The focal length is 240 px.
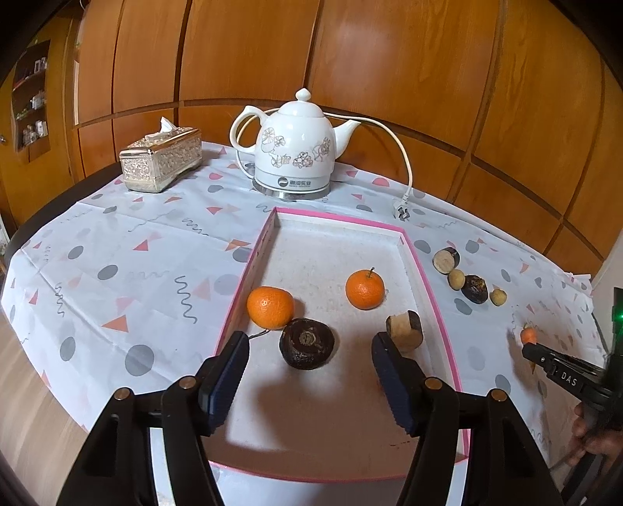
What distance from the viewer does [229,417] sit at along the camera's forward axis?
0.463ft

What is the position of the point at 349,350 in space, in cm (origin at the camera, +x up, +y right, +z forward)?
(-6.9, 3.5, 20.0)

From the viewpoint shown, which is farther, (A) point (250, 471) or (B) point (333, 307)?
(B) point (333, 307)

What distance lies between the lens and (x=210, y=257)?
0.885ft

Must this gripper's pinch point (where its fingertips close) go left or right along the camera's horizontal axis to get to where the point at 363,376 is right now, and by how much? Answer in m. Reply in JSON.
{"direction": "right", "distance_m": 0.045}

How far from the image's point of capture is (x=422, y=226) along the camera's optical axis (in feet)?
1.303

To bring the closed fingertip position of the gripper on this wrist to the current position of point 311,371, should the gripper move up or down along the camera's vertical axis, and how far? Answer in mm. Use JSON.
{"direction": "down", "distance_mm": 46}

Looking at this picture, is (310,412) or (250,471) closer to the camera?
(250,471)

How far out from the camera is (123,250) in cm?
25.3

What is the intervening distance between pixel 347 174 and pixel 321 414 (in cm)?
46.7

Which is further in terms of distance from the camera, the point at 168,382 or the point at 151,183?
the point at 151,183

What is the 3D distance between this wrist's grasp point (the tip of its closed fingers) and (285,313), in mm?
57

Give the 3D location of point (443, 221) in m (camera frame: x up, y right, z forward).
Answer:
(0.108, 0.291, 0.453)

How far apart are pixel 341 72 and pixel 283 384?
55.3 centimetres

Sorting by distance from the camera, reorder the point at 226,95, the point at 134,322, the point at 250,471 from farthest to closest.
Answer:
the point at 226,95 > the point at 134,322 > the point at 250,471

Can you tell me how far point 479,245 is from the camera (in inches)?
14.84

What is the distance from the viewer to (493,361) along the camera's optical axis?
20.5cm

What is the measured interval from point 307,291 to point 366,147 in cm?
39.0

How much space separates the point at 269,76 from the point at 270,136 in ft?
0.758

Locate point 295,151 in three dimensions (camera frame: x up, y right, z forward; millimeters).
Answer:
(192, -22, 352)

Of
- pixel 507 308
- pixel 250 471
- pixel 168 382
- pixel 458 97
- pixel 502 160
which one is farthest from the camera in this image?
pixel 502 160

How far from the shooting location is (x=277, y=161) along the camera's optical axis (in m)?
0.366

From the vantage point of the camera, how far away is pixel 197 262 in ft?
0.853

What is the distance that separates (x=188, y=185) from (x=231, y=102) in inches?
10.47

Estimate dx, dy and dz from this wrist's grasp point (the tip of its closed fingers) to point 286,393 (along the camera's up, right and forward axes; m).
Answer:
(-0.058, -0.017, 0.033)

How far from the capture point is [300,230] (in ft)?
1.086

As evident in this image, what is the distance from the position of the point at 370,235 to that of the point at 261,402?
25.9 cm
